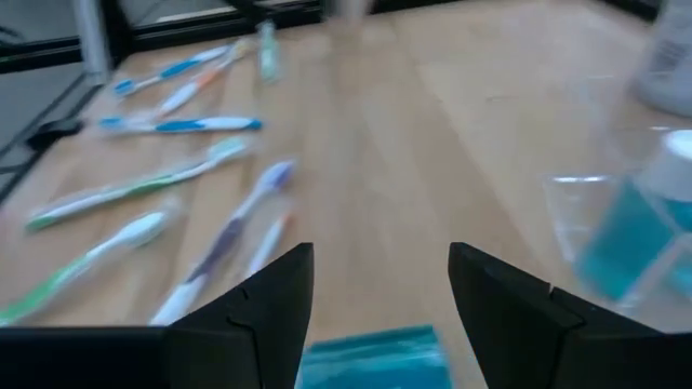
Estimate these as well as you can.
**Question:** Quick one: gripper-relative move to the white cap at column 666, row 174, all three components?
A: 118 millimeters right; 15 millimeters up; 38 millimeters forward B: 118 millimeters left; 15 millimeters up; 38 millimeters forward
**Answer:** A

